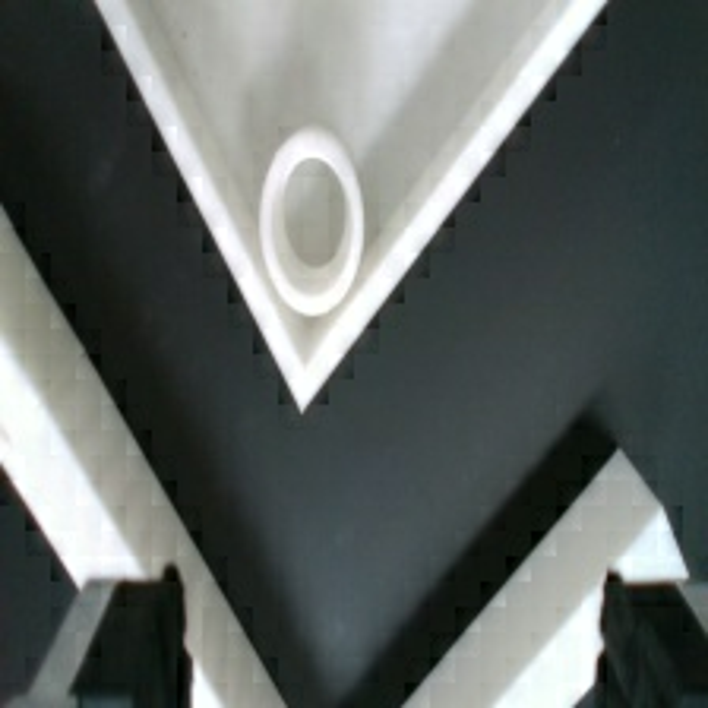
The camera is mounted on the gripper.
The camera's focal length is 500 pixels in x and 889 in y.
- How far away from the viewer does the spot at (x=655, y=415) sit?
- I'd estimate 200 mm.
- From this vantage point, how far off is the spot at (x=191, y=567)?
- It's roughly 184 mm from the lens.
- How far off is the spot at (x=659, y=159) from whoever took this picture?
- Roughly 183 mm from the viewpoint.
- Give an estimate of the distance between the spot at (x=690, y=61) and the spot at (x=191, y=567).
- Close to 207 mm.
- Compute the depth of the spot at (x=583, y=532) in camera coordinates.
- Around 196 mm.
- Can you tell how far the spot at (x=662, y=523) is from the camera?
- Approximately 183 mm.
- Tell me how far it is between the spot at (x=655, y=415) and the spot at (x=662, y=523).
- It comes to 28 mm.
